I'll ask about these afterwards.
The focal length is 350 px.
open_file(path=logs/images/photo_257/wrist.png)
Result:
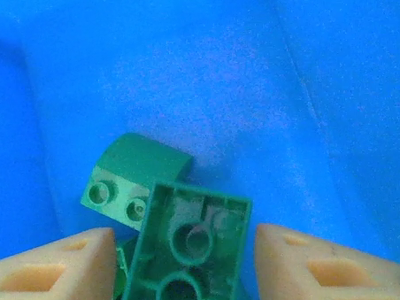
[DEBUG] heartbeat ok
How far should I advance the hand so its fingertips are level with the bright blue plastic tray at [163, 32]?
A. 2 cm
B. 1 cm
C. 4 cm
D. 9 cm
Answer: D.
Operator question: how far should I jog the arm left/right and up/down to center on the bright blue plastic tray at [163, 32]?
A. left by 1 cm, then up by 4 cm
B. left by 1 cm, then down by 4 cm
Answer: A.
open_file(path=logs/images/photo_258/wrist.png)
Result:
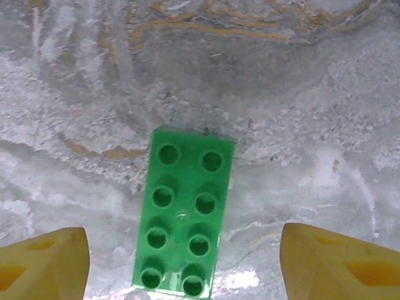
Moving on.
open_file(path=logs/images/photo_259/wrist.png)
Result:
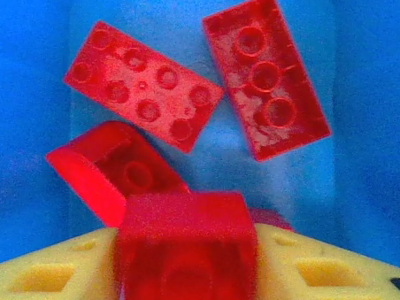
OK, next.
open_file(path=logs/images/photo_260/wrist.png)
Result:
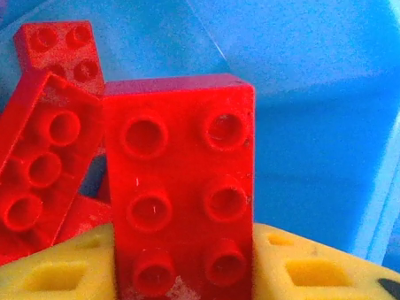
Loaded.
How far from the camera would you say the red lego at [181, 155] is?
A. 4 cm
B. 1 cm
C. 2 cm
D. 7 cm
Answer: D.
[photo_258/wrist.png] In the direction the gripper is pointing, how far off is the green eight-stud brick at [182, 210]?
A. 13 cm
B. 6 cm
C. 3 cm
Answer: C.
